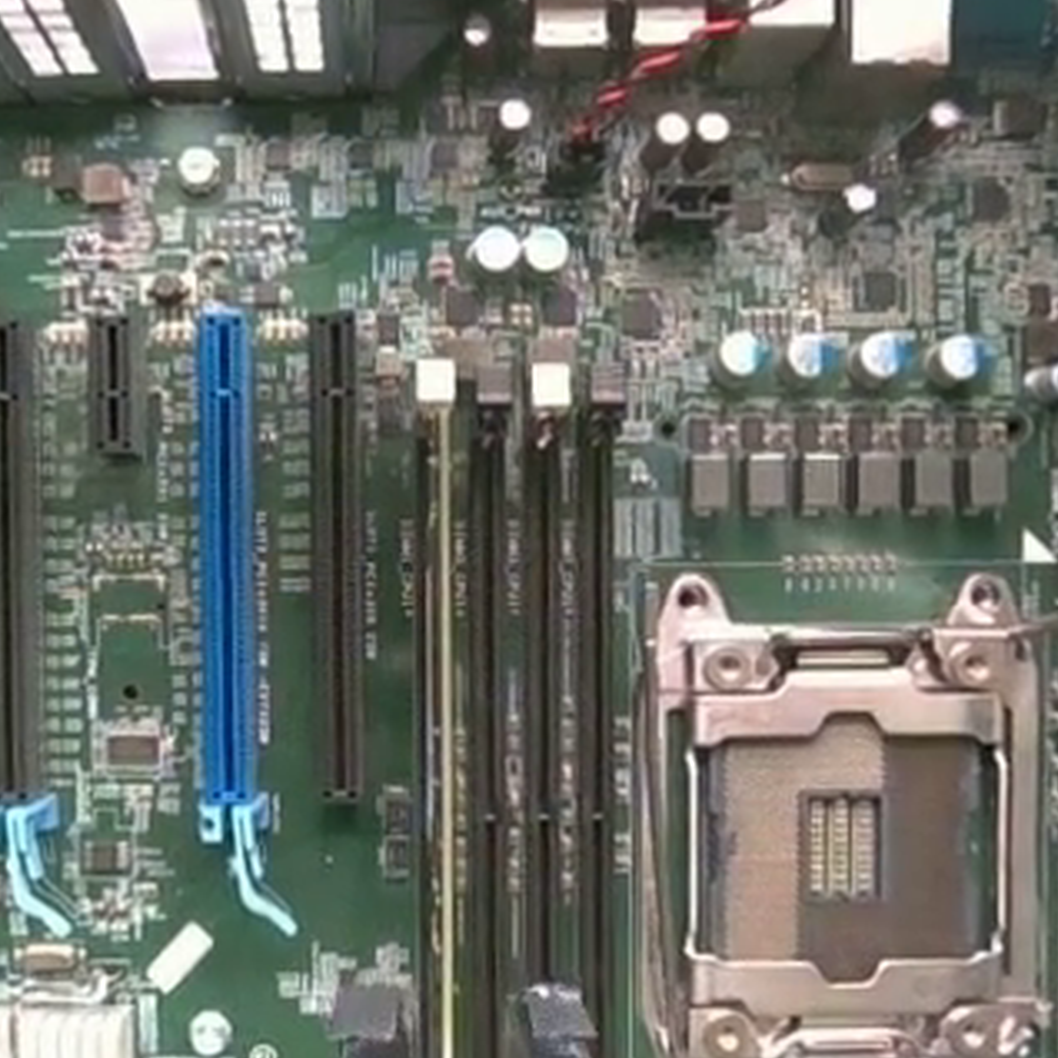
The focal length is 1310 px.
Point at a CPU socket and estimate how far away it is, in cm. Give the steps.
Location: (843, 773)
Endpoints: (643, 837), (1043, 842)
Apparent span = √((1043 − 643)² + (842 − 837)²) = 400 px
Actual span ≈ 7.7 cm
Distance = focal length × actual span / apparent span = 1310 × 7.7 / 400 = 25.2 cm
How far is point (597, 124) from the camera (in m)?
0.227
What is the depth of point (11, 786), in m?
0.244
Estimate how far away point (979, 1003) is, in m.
0.247
